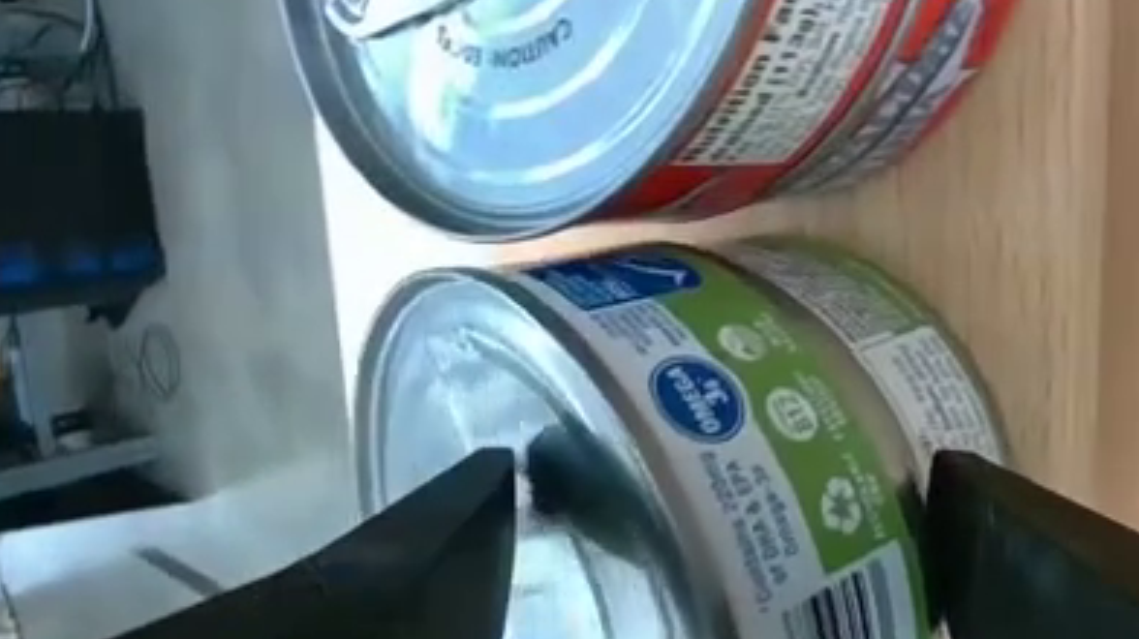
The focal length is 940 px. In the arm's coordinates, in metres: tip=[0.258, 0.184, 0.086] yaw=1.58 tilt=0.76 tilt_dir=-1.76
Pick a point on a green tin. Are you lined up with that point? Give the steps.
Green tin: at (666, 532)
Spot straight below the gripper: (731, 488)
Error right in the picture ≈ 0.006 m (measured parallel to the ground, though from here the point appears left of the landing spot)
Error up in the picture ≈ 0.002 m
Picture right, in the arm's axes = (cos(yaw), sin(yaw)) = (cos(1.58), sin(1.58)) = (-0.009, 1.000)
Picture up, in the arm's axes = (-sin(yaw), cos(yaw)) = (-1.000, -0.009)
Move = error right · picture right + error up · picture up = 0.006 · (-0.009, 1.000) + 0.002 · (-1.000, -0.009) = (-0.002, 0.006) m
New position = tip + move = (0.258, 0.184) + (-0.002, 0.006) = (0.256, 0.190) m
Length of the move = √((-0.002)² + 0.006²) = 0.006 m
Lined up (within 0.02 m)? 0.006 < 0.02, so yes
